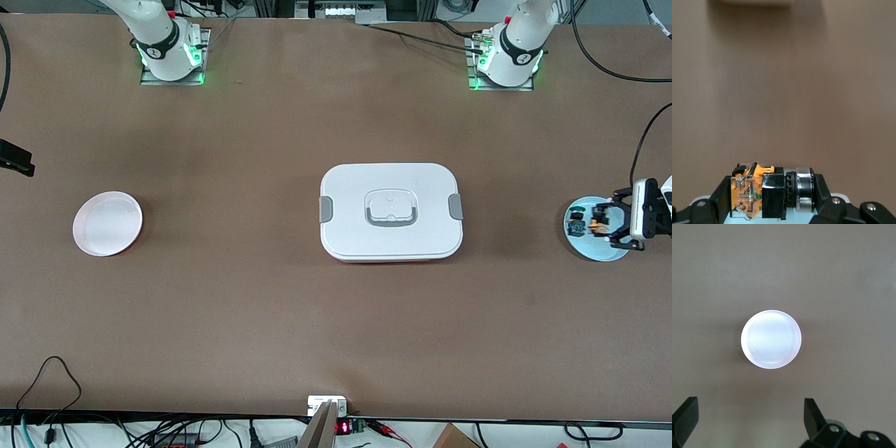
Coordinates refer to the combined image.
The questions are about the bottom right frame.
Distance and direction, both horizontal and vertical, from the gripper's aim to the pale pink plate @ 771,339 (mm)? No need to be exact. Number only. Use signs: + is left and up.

(-35, 3)

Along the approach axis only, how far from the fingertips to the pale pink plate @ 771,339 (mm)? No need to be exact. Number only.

406

